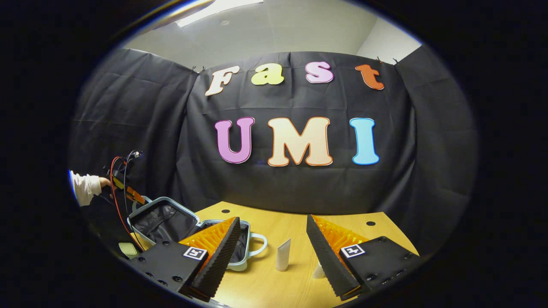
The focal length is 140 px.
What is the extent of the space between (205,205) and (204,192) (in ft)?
0.443

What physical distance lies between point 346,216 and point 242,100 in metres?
1.134

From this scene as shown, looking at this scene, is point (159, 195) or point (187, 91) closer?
point (159, 195)

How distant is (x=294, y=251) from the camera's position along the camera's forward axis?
448 millimetres

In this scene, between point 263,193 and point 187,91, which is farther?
point 187,91

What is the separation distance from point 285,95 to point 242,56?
2.911 feet

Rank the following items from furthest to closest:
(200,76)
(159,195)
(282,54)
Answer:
(200,76)
(282,54)
(159,195)

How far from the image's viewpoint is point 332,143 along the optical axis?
2.425 feet

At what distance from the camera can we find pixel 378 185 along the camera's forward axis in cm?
64.9

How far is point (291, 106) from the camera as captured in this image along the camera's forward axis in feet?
2.696

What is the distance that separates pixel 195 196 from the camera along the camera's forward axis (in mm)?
989

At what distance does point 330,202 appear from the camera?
741 mm

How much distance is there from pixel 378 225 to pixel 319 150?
62.3 cm

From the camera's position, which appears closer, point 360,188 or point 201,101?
point 360,188

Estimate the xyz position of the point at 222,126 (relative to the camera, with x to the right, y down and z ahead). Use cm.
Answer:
(-36.7, -25.4, 90.4)

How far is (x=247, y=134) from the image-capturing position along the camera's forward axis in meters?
0.836

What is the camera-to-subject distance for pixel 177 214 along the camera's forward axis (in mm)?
488

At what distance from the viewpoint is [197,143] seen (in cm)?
96.9

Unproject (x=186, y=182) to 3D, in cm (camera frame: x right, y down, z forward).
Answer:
(-74.6, 23.4, 97.2)

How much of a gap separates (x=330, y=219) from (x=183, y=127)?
1370mm

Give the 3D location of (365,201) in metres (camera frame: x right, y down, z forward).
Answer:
(0.563, 0.307, 0.678)

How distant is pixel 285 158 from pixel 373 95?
0.810m

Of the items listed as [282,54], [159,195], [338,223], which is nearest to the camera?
[338,223]
